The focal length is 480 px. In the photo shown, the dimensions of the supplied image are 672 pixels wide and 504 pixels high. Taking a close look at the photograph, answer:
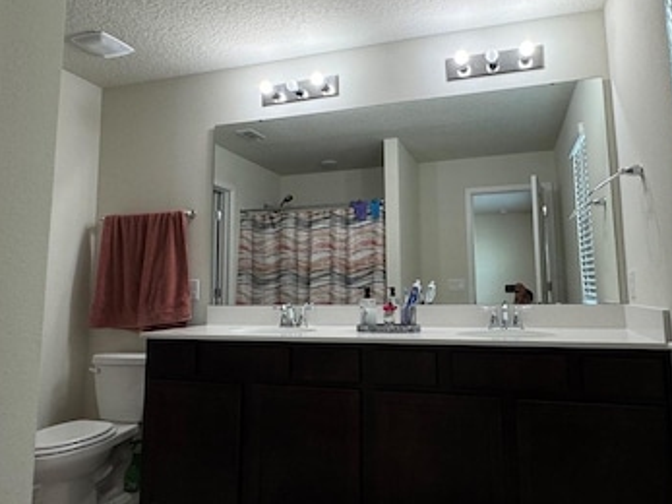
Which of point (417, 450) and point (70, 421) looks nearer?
point (417, 450)

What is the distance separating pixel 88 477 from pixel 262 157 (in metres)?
1.81

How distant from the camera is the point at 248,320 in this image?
268cm

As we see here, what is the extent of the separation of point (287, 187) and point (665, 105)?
183 cm

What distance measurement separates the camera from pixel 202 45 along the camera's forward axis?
2.51m

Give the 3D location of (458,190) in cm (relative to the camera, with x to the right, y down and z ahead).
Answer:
(62, -32, 236)

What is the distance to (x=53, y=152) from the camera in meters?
0.78

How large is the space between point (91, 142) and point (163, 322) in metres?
1.25

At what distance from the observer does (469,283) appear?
2289 millimetres

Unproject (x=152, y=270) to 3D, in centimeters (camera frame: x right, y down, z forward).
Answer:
(-104, 9, 276)

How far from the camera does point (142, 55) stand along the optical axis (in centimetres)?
261

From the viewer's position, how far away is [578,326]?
2107 mm

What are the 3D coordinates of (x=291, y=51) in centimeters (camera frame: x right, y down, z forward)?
(-24, -112, 258)

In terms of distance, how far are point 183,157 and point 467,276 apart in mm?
1779

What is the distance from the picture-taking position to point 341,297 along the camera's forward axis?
252 cm

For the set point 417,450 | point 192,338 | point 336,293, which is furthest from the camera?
point 336,293

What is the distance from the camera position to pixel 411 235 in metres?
2.41

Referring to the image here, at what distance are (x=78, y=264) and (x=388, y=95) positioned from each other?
208cm

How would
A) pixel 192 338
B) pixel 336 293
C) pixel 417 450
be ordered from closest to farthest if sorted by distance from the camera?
pixel 417 450 < pixel 192 338 < pixel 336 293

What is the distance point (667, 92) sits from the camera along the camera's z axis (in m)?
1.37

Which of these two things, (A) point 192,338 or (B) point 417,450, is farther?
(A) point 192,338

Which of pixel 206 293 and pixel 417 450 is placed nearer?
pixel 417 450

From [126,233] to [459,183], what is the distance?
193cm
